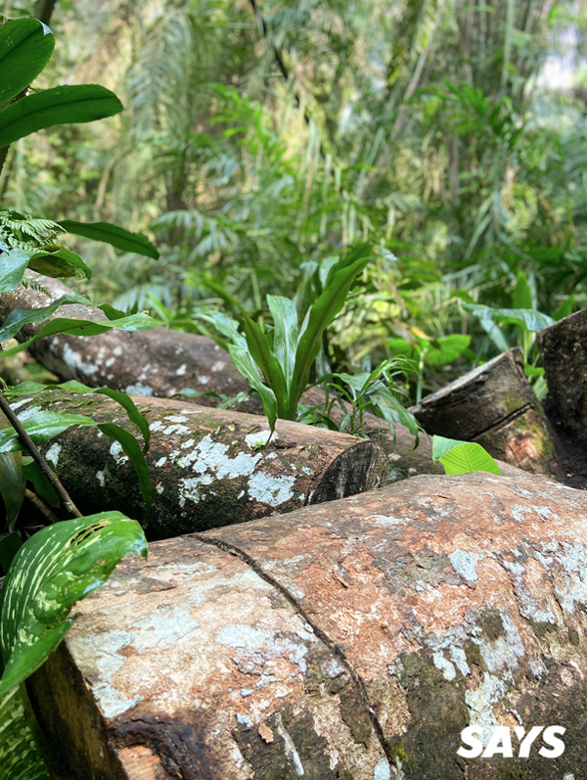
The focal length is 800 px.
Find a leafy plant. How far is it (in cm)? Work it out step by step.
Location: (288, 339)
Edge pixels: (252, 386), (364, 245)
Apparent size = sqrt((364 - 252)**2 + (386 - 245)**2) = 180 px
True size ~ 41.2 cm
Distance from the camera = focal length * true size / apparent size = 800 * 41.2 / 180 = 183.1 cm
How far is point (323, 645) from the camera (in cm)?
112.1
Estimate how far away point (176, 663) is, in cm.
106.8
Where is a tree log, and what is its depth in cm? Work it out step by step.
Location: (203, 463)
Edge pixels: (42, 448), (385, 478)
Apparent size = sqrt((385 - 42)**2 + (478 - 448)**2) = 344 px
True size ~ 68.8 cm
Distance from the camera = focal length * true size / apparent size = 800 * 68.8 / 344 = 160.0 cm
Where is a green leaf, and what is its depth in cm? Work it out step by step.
Location: (323, 321)
Edge pixels: (290, 415), (362, 245)
Apparent size = sqrt((362 - 290)**2 + (415 - 245)**2) = 185 px
True size ~ 42.3 cm
Distance from the camera = focal length * true size / apparent size = 800 * 42.3 / 185 = 182.9 cm
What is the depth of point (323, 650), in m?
1.117
